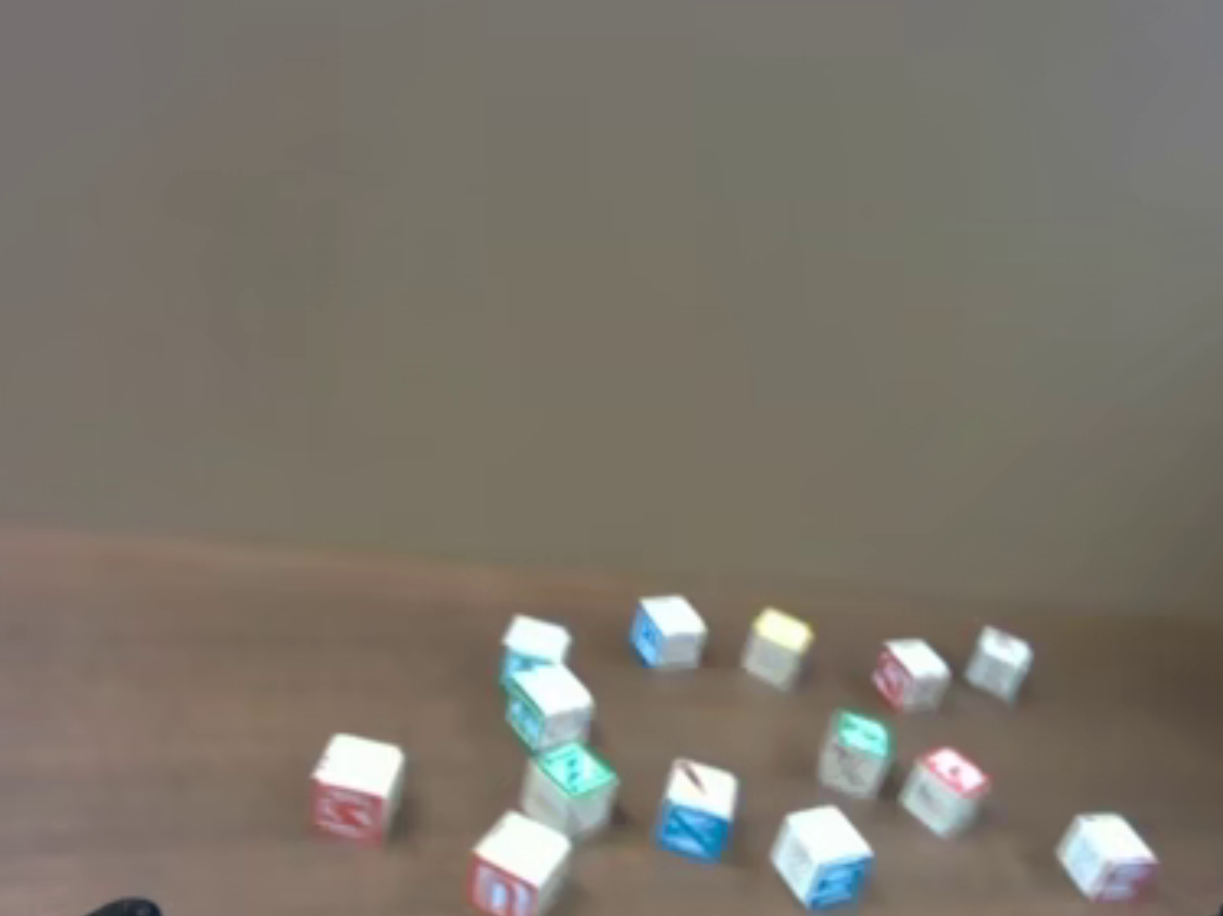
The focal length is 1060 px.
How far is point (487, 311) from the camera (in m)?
0.586
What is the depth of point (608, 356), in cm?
61.8
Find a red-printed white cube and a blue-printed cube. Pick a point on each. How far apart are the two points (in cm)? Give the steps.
Red-printed white cube: pixel (357, 783), depth ≈ 44.5 cm
Blue-printed cube: pixel (699, 810), depth ≈ 48.6 cm
Offset in the image plane ≈ 14.6 cm
Depth offset = 48.6 - 44.5 = 4.1 cm
Distance = sqrt(offset in the image plane^2 + depth offset^2) = sqrt(14.6^2 + 4.1^2) = 15.2 cm
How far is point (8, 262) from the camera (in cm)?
51.5
